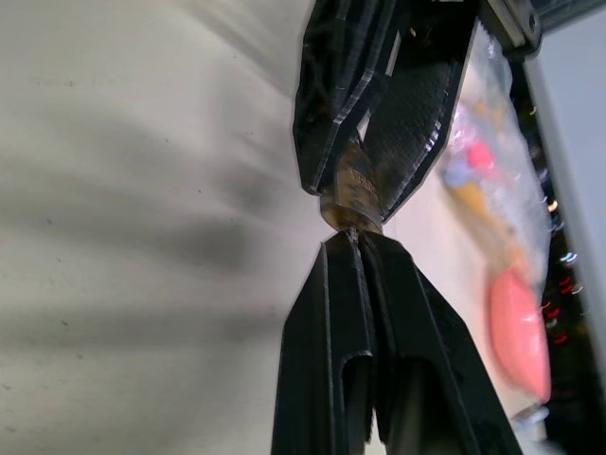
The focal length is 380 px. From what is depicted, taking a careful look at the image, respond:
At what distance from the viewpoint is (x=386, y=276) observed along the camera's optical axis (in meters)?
0.069

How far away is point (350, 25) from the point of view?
8.9 cm

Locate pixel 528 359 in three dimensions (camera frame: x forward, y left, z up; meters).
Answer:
(0.355, -0.222, -0.128)

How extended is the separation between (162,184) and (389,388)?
0.120 meters

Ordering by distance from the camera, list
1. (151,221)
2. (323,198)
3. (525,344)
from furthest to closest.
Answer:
(525,344) > (151,221) > (323,198)

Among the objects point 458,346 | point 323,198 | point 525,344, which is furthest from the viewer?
point 525,344

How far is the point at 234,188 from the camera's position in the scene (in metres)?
0.177

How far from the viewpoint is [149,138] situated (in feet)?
0.490

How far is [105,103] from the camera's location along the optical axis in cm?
13.9

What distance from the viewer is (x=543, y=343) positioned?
360 millimetres

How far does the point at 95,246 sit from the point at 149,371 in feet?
0.150

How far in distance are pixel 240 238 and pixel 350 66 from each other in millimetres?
100

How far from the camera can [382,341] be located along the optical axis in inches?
2.42

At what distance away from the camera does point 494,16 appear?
0.103 m

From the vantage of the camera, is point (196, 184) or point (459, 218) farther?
point (459, 218)

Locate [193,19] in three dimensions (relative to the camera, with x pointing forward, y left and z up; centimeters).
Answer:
(18.2, 5.2, 10.2)

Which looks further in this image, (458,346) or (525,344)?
(525,344)

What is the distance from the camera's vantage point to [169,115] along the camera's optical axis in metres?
0.159

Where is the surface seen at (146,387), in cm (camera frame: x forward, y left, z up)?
(12.4, 5.1, -5.4)

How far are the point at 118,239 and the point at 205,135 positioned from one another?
0.066 metres

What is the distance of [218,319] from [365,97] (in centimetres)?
10.3

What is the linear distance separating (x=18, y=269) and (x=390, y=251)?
10.4 centimetres

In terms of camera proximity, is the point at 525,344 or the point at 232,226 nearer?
the point at 232,226
